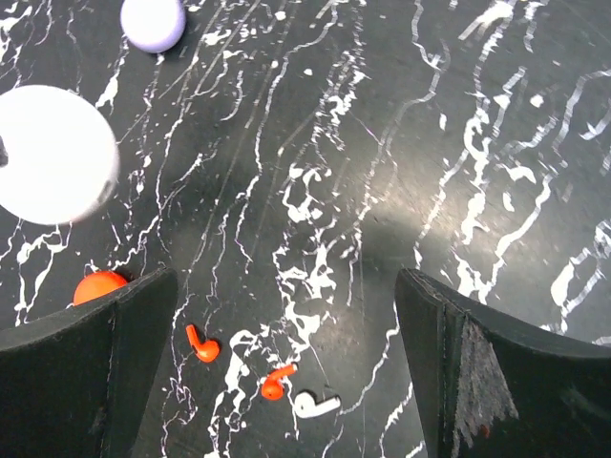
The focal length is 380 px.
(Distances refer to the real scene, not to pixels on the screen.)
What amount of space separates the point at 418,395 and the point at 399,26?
0.795ft

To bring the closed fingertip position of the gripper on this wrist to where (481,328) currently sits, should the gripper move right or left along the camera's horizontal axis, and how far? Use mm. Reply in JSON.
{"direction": "right", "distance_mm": 47}

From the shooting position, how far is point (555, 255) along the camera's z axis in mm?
243

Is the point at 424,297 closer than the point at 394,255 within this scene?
Yes

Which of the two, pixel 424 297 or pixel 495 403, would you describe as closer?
pixel 495 403

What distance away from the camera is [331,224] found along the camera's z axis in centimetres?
27.3

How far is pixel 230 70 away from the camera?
286 mm

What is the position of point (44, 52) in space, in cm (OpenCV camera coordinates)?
(-22.7, -15.7, 32.2)

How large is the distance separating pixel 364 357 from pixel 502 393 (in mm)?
207

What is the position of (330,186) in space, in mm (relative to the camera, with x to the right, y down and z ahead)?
(18, -33, 272)

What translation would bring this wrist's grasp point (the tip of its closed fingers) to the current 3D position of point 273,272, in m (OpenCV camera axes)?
(-0.016, 0.013, 0.134)

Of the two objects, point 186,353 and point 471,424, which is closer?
point 471,424

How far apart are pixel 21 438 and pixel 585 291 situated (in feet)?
0.947

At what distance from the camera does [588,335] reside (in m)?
0.240

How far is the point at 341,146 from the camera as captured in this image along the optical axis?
0.887 ft

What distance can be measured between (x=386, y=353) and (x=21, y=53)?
397 millimetres

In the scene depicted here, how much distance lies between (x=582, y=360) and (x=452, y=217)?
0.703 ft

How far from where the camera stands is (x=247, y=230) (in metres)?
0.287

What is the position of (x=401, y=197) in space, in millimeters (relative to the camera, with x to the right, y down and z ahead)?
(66, -24, 262)

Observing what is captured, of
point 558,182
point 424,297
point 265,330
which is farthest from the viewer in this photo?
point 265,330

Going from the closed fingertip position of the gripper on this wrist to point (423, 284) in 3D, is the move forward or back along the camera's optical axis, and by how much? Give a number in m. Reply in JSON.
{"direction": "back", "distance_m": 0.030}

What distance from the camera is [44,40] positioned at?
0.322 metres

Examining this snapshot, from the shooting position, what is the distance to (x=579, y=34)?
23.7cm

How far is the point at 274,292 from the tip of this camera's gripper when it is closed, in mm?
138

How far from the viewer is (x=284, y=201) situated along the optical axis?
28.0cm

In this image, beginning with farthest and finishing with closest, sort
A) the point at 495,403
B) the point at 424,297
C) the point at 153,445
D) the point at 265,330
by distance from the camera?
the point at 153,445
the point at 265,330
the point at 424,297
the point at 495,403

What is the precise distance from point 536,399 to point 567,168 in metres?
0.231
